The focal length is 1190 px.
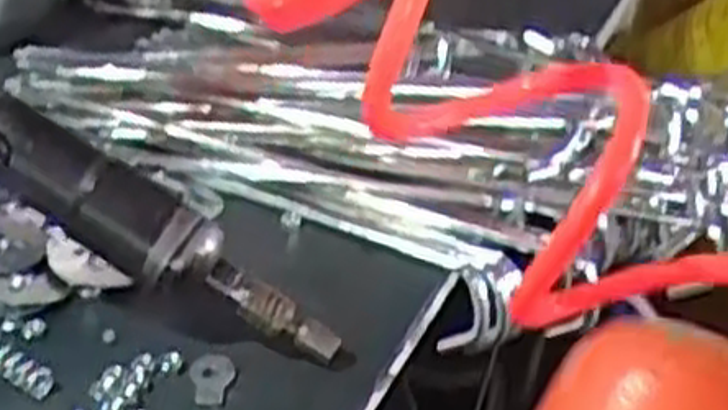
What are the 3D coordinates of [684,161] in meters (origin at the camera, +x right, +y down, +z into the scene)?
(0.176, -0.024, 0.665)

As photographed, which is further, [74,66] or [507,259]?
[74,66]

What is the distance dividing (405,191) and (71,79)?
0.215 meters

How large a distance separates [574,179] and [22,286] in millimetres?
293

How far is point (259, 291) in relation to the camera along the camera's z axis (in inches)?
20.15

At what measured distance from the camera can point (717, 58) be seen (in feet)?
3.818

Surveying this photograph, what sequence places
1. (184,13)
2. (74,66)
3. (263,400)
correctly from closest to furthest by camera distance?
(263,400) → (74,66) → (184,13)

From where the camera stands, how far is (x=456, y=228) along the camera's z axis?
60.0 cm

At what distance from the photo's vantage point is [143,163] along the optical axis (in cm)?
65.2

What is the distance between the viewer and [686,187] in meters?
0.654

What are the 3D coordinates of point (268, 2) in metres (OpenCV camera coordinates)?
(-0.030, -0.064, 0.378)

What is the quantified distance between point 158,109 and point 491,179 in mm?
193

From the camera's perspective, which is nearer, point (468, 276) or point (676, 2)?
point (468, 276)

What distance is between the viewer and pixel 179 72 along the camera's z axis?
70.2 cm

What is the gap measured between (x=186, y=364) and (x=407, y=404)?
0.477m

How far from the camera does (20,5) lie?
2.660 feet

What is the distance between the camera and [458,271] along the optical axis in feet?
1.949

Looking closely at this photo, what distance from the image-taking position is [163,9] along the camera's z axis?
33.00 inches

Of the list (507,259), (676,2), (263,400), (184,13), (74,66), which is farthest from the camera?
(676,2)

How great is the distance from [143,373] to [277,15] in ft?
0.614

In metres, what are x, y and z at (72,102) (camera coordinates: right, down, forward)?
(-0.166, -0.058, 0.677)

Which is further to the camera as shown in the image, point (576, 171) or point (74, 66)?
point (74, 66)

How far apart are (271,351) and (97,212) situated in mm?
96
